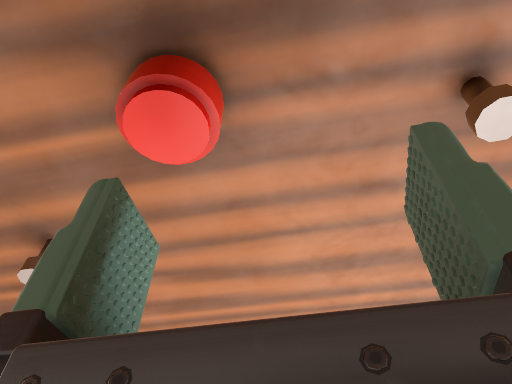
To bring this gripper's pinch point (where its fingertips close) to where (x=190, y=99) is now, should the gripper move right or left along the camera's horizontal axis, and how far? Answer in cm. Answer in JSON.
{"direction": "left", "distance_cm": 3.4}

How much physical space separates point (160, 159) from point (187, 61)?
0.05 meters

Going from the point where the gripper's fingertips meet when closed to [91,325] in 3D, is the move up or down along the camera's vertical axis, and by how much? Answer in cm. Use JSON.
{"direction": "down", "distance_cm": 3.5}

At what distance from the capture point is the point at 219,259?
0.30 metres

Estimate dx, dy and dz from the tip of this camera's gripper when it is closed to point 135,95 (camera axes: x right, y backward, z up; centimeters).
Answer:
(-5.9, -4.0, 4.5)

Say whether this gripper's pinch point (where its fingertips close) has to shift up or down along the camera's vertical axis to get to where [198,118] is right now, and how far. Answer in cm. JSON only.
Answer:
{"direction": "up", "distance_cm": 3.6}

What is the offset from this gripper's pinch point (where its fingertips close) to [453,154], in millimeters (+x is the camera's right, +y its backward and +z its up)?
(48, 34, 11)

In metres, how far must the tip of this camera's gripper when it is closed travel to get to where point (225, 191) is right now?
0.13

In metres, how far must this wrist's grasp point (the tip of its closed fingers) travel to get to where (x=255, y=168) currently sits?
0.11

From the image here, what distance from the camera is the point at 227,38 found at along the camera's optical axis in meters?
0.19

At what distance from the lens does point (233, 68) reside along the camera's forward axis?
0.20 metres

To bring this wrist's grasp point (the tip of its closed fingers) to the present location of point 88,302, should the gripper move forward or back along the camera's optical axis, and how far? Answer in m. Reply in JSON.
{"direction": "back", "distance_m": 0.031}

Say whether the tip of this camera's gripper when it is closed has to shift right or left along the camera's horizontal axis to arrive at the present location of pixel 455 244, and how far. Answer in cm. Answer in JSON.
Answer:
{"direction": "right", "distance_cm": 4.4}

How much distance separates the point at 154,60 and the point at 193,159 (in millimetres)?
53

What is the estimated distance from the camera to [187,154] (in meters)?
0.19

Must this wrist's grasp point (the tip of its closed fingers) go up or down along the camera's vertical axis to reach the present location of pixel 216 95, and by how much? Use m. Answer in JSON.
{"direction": "up", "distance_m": 0.049}

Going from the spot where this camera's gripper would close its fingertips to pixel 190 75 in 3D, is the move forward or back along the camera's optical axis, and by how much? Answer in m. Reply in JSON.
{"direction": "forward", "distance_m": 0.044}

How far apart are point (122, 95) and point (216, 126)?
0.05 m

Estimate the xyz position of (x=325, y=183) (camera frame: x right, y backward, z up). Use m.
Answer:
(0.047, -0.249, 0.006)

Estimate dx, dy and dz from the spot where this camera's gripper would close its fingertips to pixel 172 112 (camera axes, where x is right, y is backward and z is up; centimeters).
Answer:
(-4.3, -4.4, 3.8)
